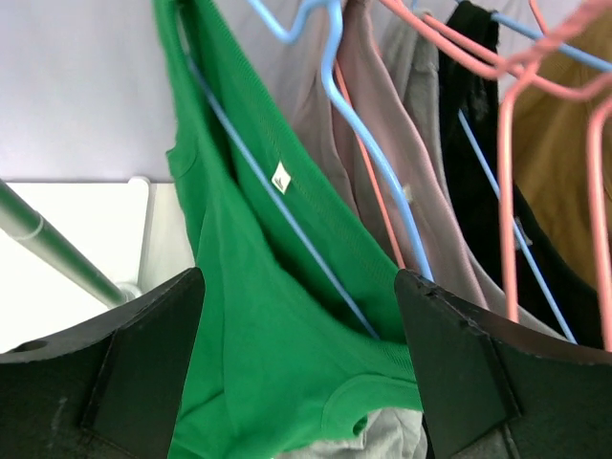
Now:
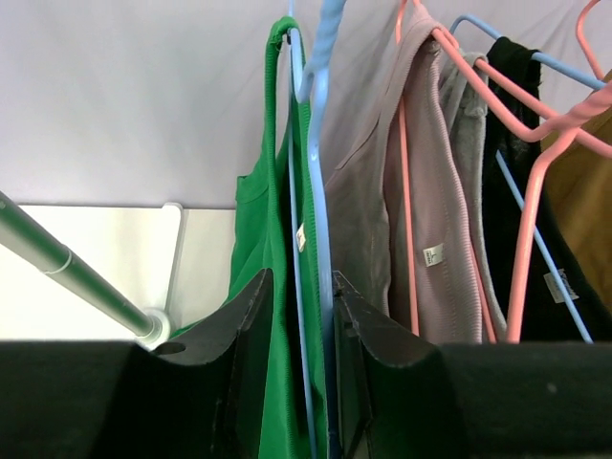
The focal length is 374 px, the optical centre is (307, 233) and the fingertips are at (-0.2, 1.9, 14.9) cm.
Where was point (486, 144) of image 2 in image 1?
[441, 99]
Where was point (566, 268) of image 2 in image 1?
[521, 215]
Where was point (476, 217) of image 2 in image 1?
[438, 167]
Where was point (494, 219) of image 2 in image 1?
[456, 173]
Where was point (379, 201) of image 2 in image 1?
[333, 158]
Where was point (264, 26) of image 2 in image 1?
out of view
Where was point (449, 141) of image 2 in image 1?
[398, 91]
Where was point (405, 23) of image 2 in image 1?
out of view
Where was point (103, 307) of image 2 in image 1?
[76, 278]
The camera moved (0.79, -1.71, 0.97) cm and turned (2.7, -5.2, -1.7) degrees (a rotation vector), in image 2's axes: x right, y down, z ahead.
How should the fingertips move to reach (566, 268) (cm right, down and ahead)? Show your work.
Same point in image 1: (521, 215)
Lens distortion: small
Corrected for the turn = (521, 215) rotated by (-2.7, 5.2, 1.7) degrees = (569, 239)
Shift in y = 239 - 268 = -29 px
Pixels from centre = 239 - 233 = 6 px
Depth = (focal length × move down - pixels from centre × move ahead) / shift = (374 × (-1.71) - 6 × 0.97) / (-29) = (-639.54 - 5.82) / (-29) = -645.36 / (-29) = 22.3 cm
Right of the camera ≈ 15.7 cm
Down from the camera ≈ 2.1 cm
From the fingertips = (right, down, depth) - fingertips = (15.7, 2.1, 22.3) - (-0.2, 1.9, 14.9) = (15.9, 0.2, 7.4) cm
Between the fingers? no
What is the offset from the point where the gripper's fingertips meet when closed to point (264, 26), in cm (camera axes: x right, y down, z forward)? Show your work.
Same point in image 1: out of view, so can't triangulate
Estimated depth ≈ 30.5 cm
Right of the camera = (x - centre x) × depth / focal length = (264 - 307) × 30.5 / 374 = -3.5 cm
Down from the camera = (y - centre y) × depth / focal length = (26 - 233) × 30.5 / 374 = -16.9 cm
From the fingertips = (right, down, depth) - fingertips = (-3.5, -16.9, 30.5) - (-0.2, 1.9, 14.9) = (-3.3, -18.8, 15.6) cm
Between the fingers? no
